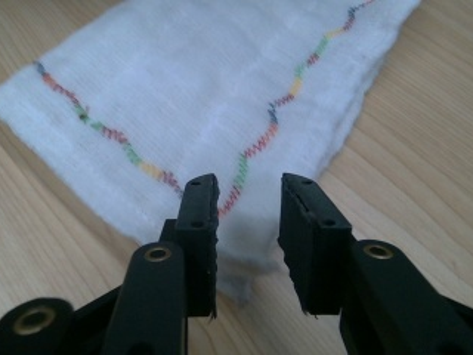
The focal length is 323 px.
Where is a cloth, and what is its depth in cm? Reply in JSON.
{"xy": [205, 96], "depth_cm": 15.8}
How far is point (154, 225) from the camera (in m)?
0.120
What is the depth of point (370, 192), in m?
0.150
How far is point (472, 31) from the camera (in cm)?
21.5
